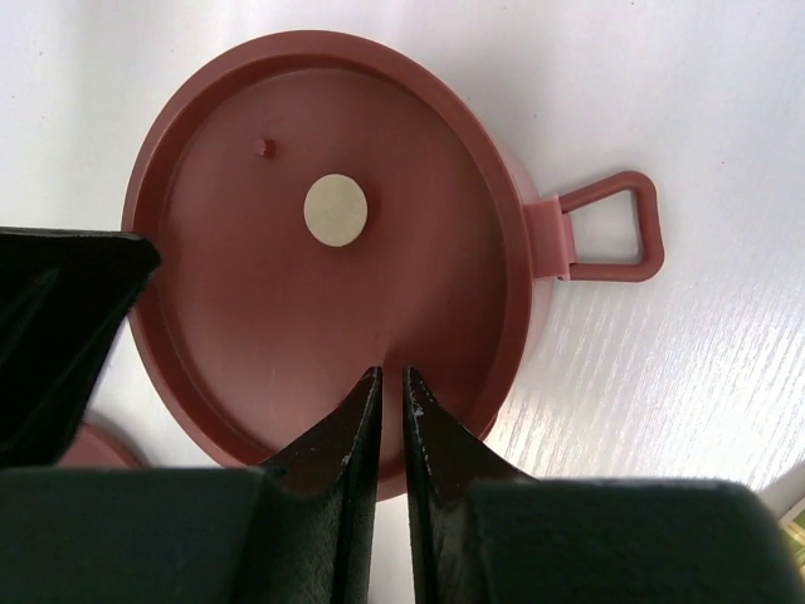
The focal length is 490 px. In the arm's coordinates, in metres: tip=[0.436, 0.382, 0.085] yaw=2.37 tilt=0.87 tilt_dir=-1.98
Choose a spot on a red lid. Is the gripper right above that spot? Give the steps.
Red lid: pixel (260, 320)
Where the gripper would land: (391, 372)
Gap right in the picture ≈ -0.048 m
Gap up in the picture ≈ 0.013 m
Picture right, in the arm's axes = (cos(yaw), sin(yaw)) = (cos(2.37), sin(2.37)) = (-0.717, 0.697)
Picture up, in the arm's axes = (-sin(yaw), cos(yaw)) = (-0.697, -0.717)
Move = gap right × picture right + gap up × picture up = -0.048 × (-0.717, 0.697) + 0.013 × (-0.697, -0.717) = (0.025, -0.043) m
Goal = tip + move = (0.436, 0.382) + (0.025, -0.043) = (0.461, 0.339) m
Distance to move = √(0.025² + (-0.043)²) = 0.050 m
Lined up (within 0.02 m)? 0.050 ≥ 0.02, so no
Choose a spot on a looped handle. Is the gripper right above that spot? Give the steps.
Looped handle: pixel (638, 183)
Where the gripper would land: (391, 372)
Gap right in the picture ≈ 0.069 m
Gap up in the picture ≈ 0.062 m
Picture right, in the arm's axes = (cos(yaw), sin(yaw)) = (cos(2.37), sin(2.37)) = (-0.717, 0.697)
Picture up, in the arm's axes = (-sin(yaw), cos(yaw)) = (-0.697, -0.717)
Move = gap right × picture right + gap up × picture up = 0.069 × (-0.717, 0.697) + 0.062 × (-0.697, -0.717) = (-0.093, 0.004) m
Goal = tip + move = (0.436, 0.382) + (-0.093, 0.004) = (0.343, 0.386) m
Distance to move = √((-0.093)² + 0.004²) = 0.093 m
Lined up (within 0.02 m)? 0.093 ≥ 0.02, so no
